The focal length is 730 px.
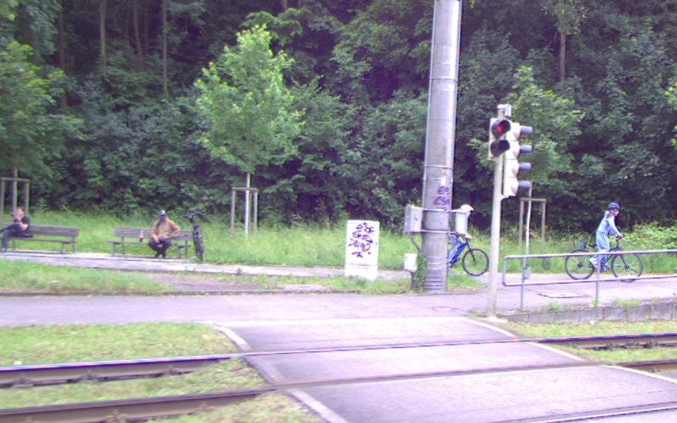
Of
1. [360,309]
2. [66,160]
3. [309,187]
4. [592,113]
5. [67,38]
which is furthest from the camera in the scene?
[67,38]

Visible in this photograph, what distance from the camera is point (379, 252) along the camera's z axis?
18207mm

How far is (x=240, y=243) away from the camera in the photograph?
61.6ft

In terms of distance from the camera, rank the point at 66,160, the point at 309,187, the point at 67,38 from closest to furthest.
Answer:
the point at 309,187 < the point at 66,160 < the point at 67,38

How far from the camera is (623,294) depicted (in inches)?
493

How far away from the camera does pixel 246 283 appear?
1308cm

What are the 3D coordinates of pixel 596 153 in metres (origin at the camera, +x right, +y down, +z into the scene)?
(9.47, -2.06, 26.46)

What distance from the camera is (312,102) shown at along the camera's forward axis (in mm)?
30767

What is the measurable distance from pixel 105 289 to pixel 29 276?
1.25m

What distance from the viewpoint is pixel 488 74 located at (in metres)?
27.7

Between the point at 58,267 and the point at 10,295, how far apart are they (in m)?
1.97

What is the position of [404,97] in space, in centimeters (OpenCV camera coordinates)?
(274, -454, 3022)

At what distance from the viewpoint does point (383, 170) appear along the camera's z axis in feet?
98.4

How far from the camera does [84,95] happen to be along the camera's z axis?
1263 inches

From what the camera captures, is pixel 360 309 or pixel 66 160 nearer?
pixel 360 309

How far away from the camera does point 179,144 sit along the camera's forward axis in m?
32.3

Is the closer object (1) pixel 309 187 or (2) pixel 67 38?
(1) pixel 309 187

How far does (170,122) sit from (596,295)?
75.7ft

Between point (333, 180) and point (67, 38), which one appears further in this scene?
point (67, 38)

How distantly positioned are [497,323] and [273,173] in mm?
21505

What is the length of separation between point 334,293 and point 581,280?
19.0 feet

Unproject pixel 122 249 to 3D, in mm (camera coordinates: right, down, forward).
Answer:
(-5414, 921, 18735)

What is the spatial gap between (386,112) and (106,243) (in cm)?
1371
